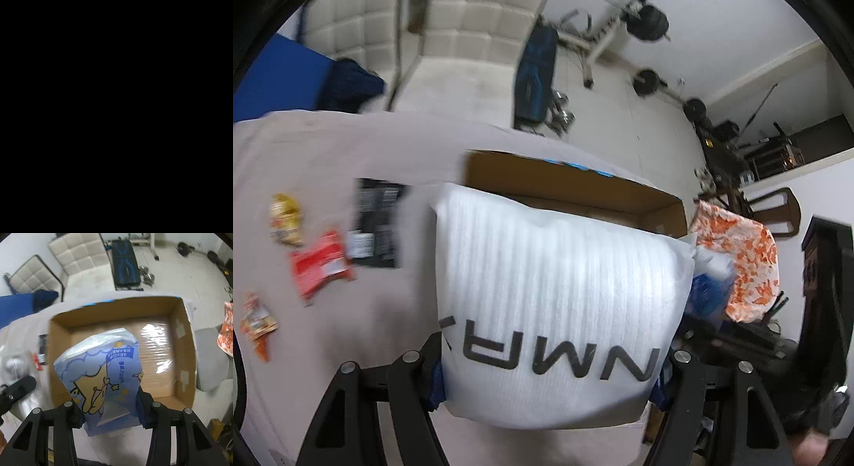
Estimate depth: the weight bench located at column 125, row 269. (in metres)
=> It's about 1.018 m away.
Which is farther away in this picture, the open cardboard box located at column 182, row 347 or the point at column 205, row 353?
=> The more distant is the point at column 205, row 353.
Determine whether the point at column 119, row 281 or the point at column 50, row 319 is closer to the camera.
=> The point at column 50, row 319 is nearer the lens.
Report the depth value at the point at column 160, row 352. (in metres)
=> It's about 0.295 m away.
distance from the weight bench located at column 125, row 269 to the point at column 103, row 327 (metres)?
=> Straight line: 1.107 m.
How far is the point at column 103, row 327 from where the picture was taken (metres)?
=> Estimated at 0.328 m.
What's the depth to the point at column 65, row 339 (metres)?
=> Roughly 0.307 m.
